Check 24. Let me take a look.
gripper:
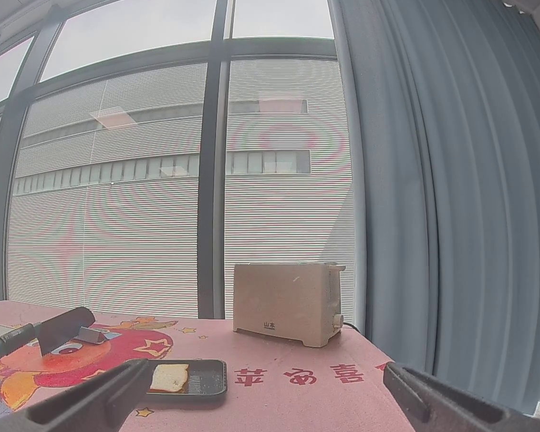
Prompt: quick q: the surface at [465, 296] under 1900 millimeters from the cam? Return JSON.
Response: {"answer": true}

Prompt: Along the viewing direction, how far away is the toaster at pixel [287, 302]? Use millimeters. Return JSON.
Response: {"answer_mm": 473}

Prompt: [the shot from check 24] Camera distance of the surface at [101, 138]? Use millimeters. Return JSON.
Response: {"answer_mm": 1162}

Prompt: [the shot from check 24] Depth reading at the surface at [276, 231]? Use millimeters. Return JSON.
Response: {"answer_mm": 1027}

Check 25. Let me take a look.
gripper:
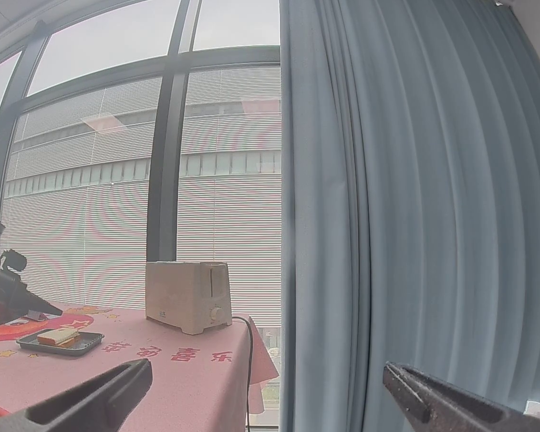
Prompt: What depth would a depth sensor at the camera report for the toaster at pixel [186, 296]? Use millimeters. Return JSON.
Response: {"answer_mm": 521}

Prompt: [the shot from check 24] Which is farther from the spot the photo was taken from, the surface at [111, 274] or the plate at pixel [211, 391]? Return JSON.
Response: {"answer": "surface at [111, 274]"}

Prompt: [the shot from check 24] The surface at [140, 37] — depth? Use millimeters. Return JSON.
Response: {"answer_mm": 1268}

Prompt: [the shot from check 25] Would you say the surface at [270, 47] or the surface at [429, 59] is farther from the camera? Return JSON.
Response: {"answer": "surface at [270, 47]"}

